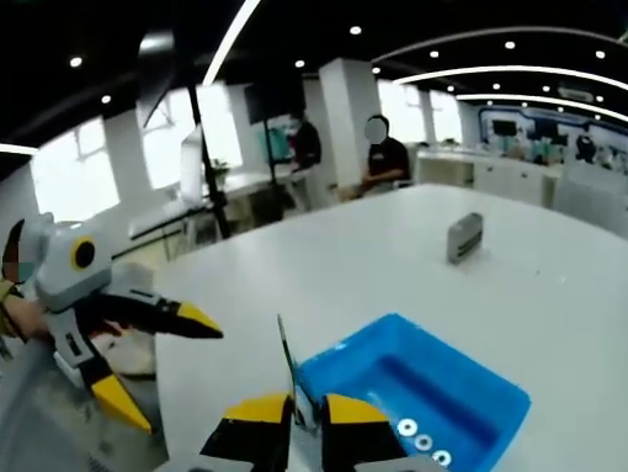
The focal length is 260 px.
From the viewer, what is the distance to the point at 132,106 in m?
2.945

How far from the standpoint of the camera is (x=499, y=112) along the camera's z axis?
15.485 ft

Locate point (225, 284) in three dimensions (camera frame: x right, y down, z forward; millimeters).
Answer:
(-168, 90, 474)

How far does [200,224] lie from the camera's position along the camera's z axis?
201.0cm

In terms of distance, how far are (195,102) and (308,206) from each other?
171.3 centimetres

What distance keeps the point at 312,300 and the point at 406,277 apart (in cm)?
16.0

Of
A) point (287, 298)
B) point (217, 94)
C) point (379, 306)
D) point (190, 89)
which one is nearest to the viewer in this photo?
point (379, 306)

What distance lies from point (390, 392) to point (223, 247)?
580 millimetres

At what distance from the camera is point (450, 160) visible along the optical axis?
2.742 m

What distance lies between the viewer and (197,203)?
29.73 inches

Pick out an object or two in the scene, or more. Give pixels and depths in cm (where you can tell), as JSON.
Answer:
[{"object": "container", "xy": [448, 378], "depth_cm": 18.5}, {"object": "tweezers", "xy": [289, 361]}]

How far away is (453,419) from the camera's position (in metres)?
0.162

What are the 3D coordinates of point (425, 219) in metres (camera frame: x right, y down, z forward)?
(0.302, -0.049, 0.665)

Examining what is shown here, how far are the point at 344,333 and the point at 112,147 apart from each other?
4.335 meters

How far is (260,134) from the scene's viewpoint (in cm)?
196.7

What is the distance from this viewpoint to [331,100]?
151.53 inches

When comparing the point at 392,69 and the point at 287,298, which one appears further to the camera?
the point at 392,69

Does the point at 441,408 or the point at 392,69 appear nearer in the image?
the point at 441,408
